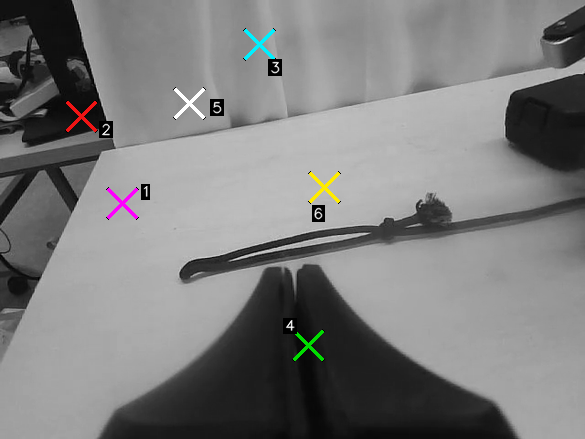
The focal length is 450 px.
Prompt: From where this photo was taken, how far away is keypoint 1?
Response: 54.5 cm

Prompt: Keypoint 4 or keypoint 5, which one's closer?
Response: keypoint 4

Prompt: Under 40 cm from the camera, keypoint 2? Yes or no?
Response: no

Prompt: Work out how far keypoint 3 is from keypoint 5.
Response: 13.3 cm

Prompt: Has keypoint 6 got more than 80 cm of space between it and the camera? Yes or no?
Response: no

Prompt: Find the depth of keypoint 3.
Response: 61.3 cm

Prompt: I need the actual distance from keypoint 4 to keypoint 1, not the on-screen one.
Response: 50.6 cm

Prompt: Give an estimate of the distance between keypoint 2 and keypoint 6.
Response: 54.8 cm

